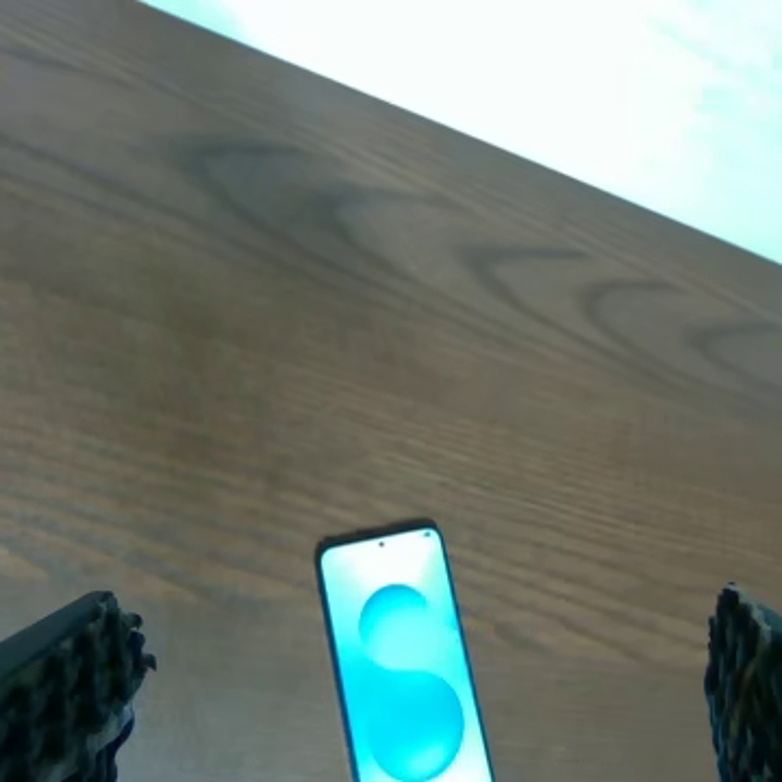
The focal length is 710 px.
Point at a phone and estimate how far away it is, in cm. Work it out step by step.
Pixel: (413, 724)
Opposite edges: (336, 671), (466, 647)
Apparent size = sqrt((466 - 336)^2 + (671 - 647)^2) = 132 px
Real size: about 7.4 cm
Distance = focal length * real size / apparent size = 710 * 7.4 / 132 = 39.8 cm
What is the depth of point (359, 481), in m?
0.410
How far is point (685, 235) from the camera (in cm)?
58.8
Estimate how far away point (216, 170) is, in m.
0.433
